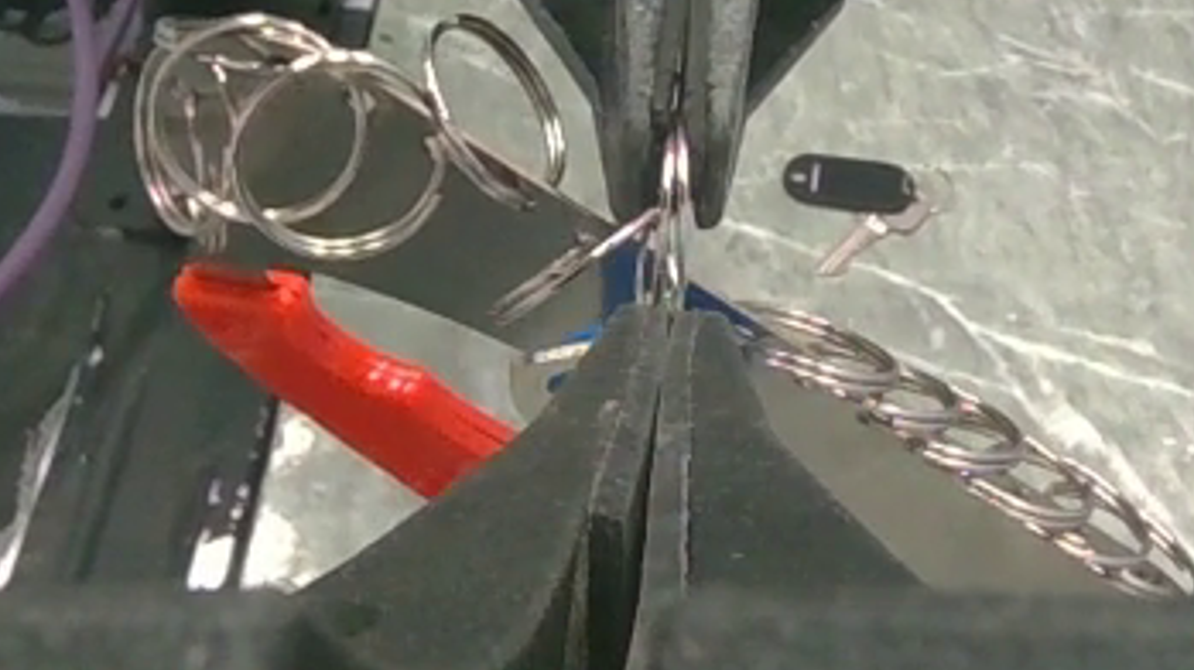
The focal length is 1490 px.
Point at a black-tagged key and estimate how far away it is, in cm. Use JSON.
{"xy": [833, 182], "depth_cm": 55.3}
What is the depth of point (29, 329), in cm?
48.3
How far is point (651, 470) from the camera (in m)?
0.101
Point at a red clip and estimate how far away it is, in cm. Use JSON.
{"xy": [381, 405], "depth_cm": 19.8}
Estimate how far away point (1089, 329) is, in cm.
52.6
